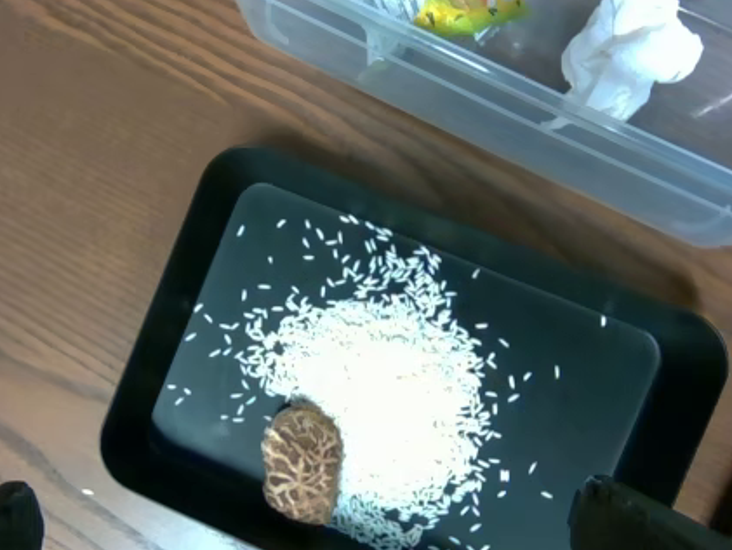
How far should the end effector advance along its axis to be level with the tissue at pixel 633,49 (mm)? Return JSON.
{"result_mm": 233}
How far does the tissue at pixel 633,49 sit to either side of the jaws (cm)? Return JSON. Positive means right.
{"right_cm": 16.1}
